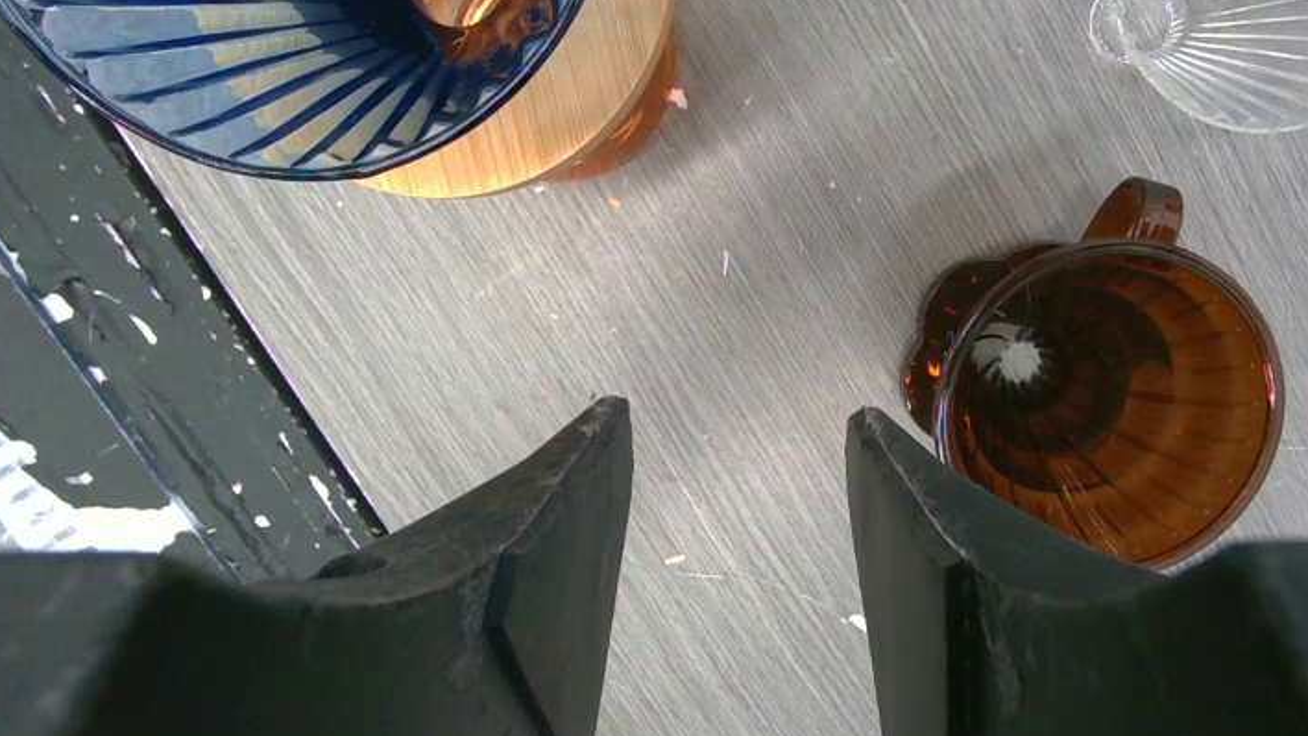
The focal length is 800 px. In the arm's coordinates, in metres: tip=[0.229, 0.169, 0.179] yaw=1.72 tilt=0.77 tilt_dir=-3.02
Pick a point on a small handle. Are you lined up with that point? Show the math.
Small handle: pixel (1140, 209)
Where the gripper would land if it went straight down: (733, 329)
Offset right in the image ≈ 0.124 m
Offset up in the image ≈ 0.043 m
Image right, in the arm's axes = (cos(yaw), sin(yaw)) = (cos(1.72), sin(1.72)) = (-0.149, 0.989)
Image up, in the arm's axes = (-sin(yaw), cos(yaw)) = (-0.989, -0.149)
Move = offset right × image right + offset up × image up = 0.124 × (-0.149, 0.989) + 0.043 × (-0.989, -0.149) = (-0.061, 0.116) m
Goal = tip + move = (0.229, 0.169) + (-0.061, 0.116) = (0.168, 0.285) m
Distance to move = √((-0.061)² + 0.116²) = 0.131 m
Lined up (within 0.02 m)? 0.131 ≥ 0.02, so no
